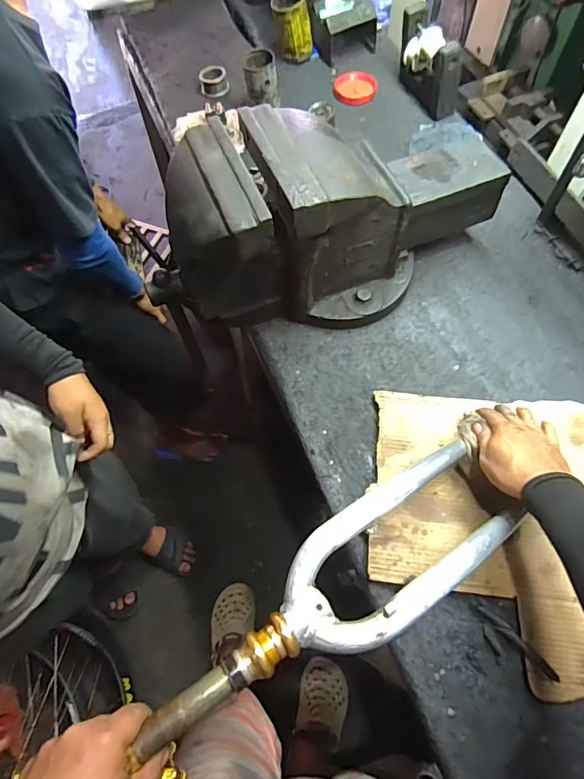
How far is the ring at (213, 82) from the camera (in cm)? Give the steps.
Edge pixels: (213, 65), (213, 98)
Real size ~ 7.7 cm
Size in the image = 98 - 65 = 33 px
Focal length ~ 460 px
Distance = focal length * real size / size in the image = 460 * 7.7 / 33 = 107.3 cm
